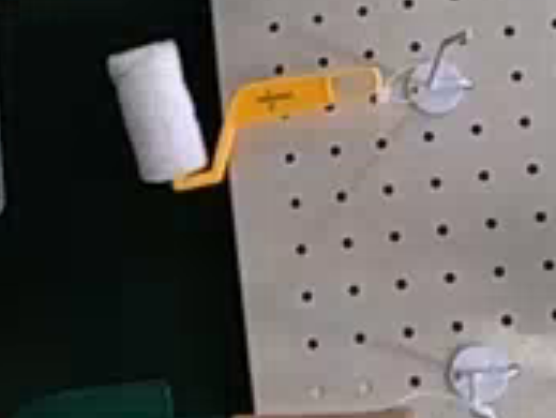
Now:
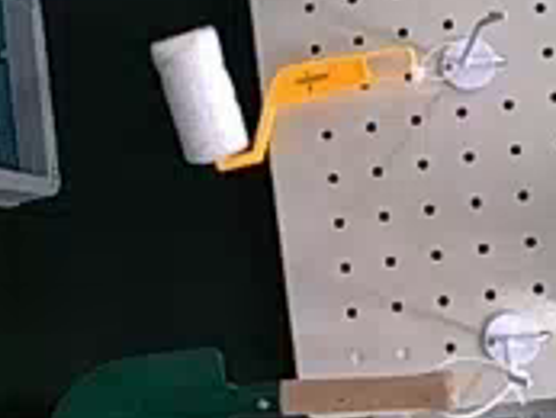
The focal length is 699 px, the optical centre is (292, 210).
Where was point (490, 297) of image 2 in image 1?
[457, 329]
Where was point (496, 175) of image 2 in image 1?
[464, 201]
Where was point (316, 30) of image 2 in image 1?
[280, 50]
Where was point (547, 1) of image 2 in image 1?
[516, 25]
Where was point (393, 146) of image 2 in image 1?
[358, 170]
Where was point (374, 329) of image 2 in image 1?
[336, 362]
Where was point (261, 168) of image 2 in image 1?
[221, 189]
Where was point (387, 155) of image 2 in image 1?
[351, 180]
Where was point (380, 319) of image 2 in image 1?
[342, 351]
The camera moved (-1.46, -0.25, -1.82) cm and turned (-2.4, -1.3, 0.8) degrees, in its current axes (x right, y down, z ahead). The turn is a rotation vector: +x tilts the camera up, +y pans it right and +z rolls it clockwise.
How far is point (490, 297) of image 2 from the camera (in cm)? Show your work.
Match in image 1: (457, 329)
Lens distortion: small
With the camera's turn undone = (457, 329) rotated by (2.4, 1.3, -0.8) degrees = (474, 297)
Shift in x = 474 - 490 = -16 px
Pixels from centre = 474 - 292 = 182 px
Depth = (focal length * move right - pixels from centre * move ahead) / shift = (699 * (-1.46) - 182 * (-1.82)) / (-16) = (-1020.54 - (-331.24)) / (-16) = -689.3 / (-16) = 43.1 cm
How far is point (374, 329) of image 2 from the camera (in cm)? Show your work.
Match in image 1: (336, 362)
Lens distortion: small
With the camera's turn undone = (336, 362) rotated by (2.4, 1.3, -0.8) degrees = (353, 331)
Shift in x = 353 - 374 = -21 px
Pixels from centre = 353 - 292 = 61 px
Depth = (focal length * move right - pixels from centre * move ahead) / shift = (699 * (-1.46) - 61 * (-1.82)) / (-21) = (-1020.54 - (-111.02)) / (-21) = -909.52 / (-21) = 43.3 cm
